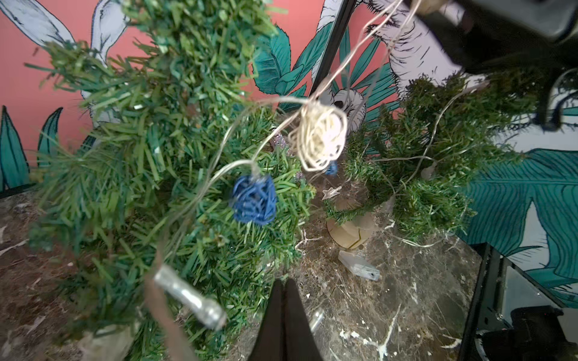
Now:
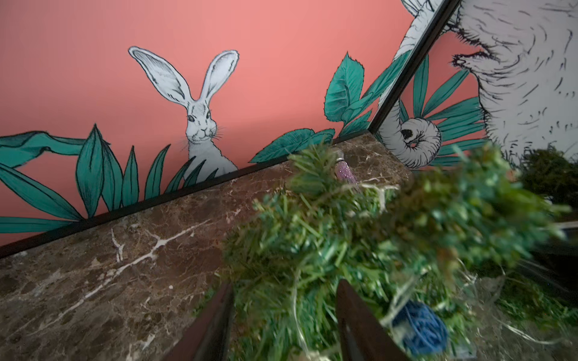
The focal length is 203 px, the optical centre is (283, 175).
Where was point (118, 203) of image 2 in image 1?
[1, 184]
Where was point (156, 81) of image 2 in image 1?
[19, 21]
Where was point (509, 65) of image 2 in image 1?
[408, 31]
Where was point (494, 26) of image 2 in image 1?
out of view
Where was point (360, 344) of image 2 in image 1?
on the gripper
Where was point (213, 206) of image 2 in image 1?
hidden
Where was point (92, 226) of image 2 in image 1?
out of view
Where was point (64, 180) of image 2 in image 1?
out of view
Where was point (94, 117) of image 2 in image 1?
out of view
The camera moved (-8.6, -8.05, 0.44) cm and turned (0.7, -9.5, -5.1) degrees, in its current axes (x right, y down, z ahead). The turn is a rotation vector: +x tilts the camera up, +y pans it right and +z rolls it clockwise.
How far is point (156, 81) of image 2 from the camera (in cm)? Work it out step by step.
Same point in image 1: (19, 21)
Lens distortion: small, but non-square pixels can throw off triangulation
Depth: about 33.0 cm
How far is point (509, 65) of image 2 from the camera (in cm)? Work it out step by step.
Same point in image 1: (408, 31)
Lens distortion: small, but non-square pixels can throw off triangulation
Depth: about 49.4 cm
